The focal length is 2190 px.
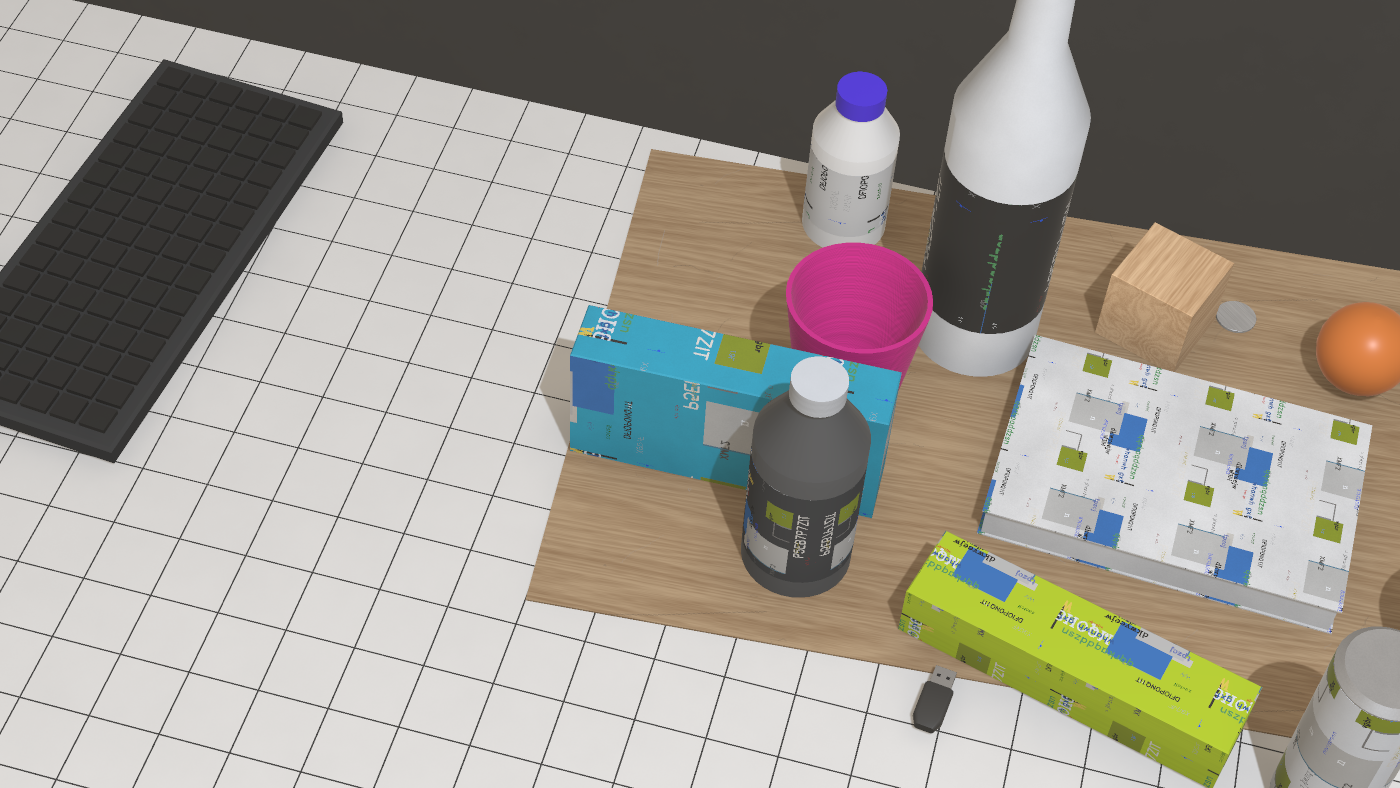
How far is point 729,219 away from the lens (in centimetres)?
140.1

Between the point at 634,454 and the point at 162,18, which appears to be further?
the point at 162,18

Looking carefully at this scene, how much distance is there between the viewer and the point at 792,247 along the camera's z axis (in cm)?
138.8

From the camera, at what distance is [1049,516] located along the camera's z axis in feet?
4.059

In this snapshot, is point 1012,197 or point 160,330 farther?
point 160,330

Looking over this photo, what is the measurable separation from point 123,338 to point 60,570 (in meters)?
0.155

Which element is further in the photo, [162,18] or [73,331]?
[162,18]

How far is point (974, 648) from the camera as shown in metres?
1.185

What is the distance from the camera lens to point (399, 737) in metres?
1.157

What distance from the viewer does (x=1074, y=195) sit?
1846 millimetres

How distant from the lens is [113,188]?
1372 mm

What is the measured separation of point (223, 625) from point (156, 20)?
49.7 centimetres

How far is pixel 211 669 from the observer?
1.177m

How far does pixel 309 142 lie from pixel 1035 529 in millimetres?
529

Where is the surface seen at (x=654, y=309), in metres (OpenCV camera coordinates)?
(-0.028, -0.052, 1.350)

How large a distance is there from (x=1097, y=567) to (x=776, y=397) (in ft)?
0.733

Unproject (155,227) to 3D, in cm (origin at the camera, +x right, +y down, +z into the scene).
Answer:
(-33.6, -10.3, 135.4)
